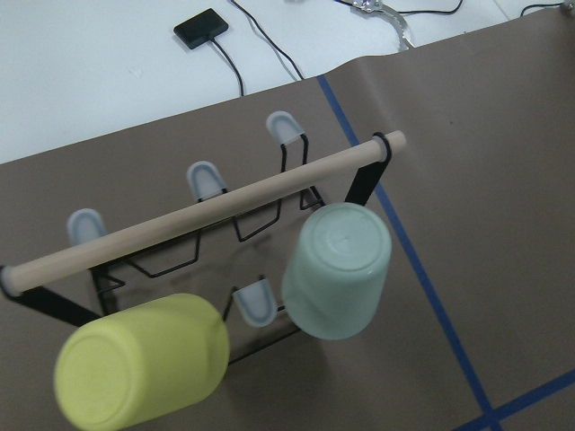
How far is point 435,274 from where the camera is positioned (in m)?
0.417

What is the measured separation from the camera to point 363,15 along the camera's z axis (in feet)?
2.251

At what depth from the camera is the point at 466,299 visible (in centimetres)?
40.9

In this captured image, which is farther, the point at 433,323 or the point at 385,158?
the point at 433,323

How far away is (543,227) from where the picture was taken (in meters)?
0.442

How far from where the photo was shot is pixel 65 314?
0.265m

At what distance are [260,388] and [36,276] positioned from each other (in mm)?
223

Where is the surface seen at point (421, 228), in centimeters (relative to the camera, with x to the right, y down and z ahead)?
(14.0, 1.2, 43.6)

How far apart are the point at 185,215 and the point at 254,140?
9.78 inches

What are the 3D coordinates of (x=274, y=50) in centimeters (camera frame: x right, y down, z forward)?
(-2.0, -25.7, 64.2)

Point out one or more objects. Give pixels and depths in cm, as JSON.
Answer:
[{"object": "wooden rod", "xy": [207, 211], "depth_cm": 23.4}]

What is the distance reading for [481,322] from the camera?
401 millimetres

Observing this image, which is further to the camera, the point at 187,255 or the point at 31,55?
the point at 31,55

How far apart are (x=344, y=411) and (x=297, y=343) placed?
7.0cm

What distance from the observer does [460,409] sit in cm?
37.1

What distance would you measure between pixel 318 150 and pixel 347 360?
22.4cm

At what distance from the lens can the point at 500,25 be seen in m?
0.547

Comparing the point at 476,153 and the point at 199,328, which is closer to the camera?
the point at 199,328
